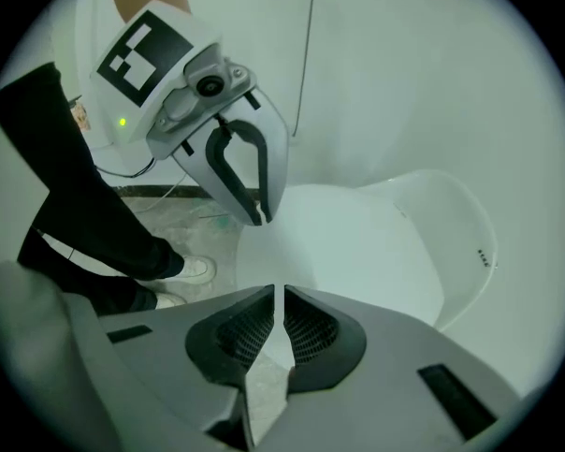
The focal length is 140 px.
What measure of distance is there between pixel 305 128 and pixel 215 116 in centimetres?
56.3

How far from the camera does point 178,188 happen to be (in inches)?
23.40

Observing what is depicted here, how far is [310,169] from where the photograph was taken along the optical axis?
709 millimetres

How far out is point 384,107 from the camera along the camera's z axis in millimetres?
441

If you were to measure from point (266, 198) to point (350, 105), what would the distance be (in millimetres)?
650

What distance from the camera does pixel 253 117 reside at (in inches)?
3.51

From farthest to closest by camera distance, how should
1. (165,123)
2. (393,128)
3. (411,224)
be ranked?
(393,128)
(411,224)
(165,123)

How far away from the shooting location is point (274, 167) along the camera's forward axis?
0.372 ft

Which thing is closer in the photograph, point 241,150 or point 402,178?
point 402,178

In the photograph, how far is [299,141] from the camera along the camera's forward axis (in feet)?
1.86

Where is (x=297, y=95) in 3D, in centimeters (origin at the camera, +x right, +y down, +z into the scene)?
(6.0, -48.3, 40.5)

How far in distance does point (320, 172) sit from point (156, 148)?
0.76 m

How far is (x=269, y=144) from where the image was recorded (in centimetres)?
10.3

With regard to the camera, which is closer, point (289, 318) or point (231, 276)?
point (289, 318)

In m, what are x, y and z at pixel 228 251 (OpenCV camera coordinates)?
(-0.244, 0.117, 0.614)

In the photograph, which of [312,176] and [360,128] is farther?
[312,176]

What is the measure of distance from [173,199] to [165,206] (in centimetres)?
5.6

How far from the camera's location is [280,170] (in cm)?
11.6

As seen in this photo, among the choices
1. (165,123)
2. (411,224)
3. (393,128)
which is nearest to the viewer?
(165,123)

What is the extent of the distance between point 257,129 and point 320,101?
55.5cm

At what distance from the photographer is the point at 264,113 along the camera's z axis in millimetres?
90

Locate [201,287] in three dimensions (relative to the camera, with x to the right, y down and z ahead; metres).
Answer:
(-0.339, 0.264, 0.522)

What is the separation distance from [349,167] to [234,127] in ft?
2.66
